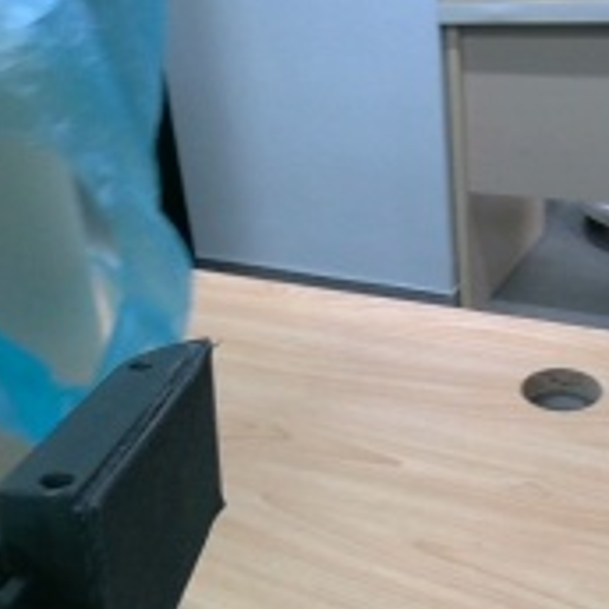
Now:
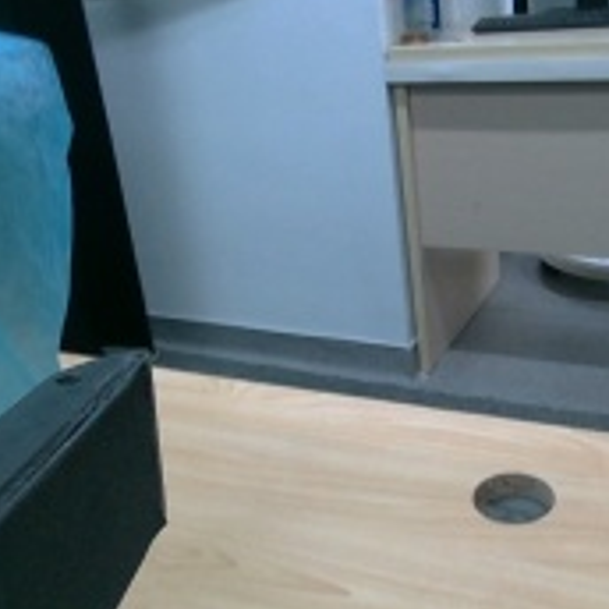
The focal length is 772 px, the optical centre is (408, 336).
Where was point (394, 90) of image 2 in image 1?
[446, 31]
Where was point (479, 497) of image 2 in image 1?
[528, 388]
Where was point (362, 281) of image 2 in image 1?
[407, 226]
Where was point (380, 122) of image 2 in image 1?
[431, 63]
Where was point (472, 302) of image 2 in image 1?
[516, 254]
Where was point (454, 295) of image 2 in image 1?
[498, 246]
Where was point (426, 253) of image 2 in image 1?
[472, 199]
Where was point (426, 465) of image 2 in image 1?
[475, 360]
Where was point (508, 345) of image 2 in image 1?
[550, 297]
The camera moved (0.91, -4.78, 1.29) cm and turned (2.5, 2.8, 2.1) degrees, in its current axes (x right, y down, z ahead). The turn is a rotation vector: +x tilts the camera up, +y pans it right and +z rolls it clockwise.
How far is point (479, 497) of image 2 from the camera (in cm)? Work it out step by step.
Same point in image 1: (528, 388)
Lens distortion: small
Corrected for the turn = (528, 388) rotated by (-2.5, -2.8, -2.1) degrees = (492, 418)
Parallax in y = 418 - 497 = -79 px
Pixels from centre = 418 - 336 = 82 px
Depth = (focal length * move down - pixels from centre * move ahead) / parallax = (772 * (-4.78) - 82 * 1.29) / (-79) = (-3690.16 - 105.78) / (-79) = -3795.94 / (-79) = 48.0 cm
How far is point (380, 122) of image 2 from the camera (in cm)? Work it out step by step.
Same point in image 1: (431, 63)
Lens distortion: small
Corrected for the turn = (431, 63) rotated by (-2.5, -2.8, -2.1) degrees = (384, 100)
Parallax in y = 100 - 122 = -22 px
Pixels from centre = 100 - 336 = -236 px
Depth = (focal length * move down - pixels from centre * move ahead) / parallax = (772 * (-4.78) - (-236) * 1.29) / (-22) = (-3690.16 - (-304.44)) / (-22) = -3385.72 / (-22) = 153.9 cm
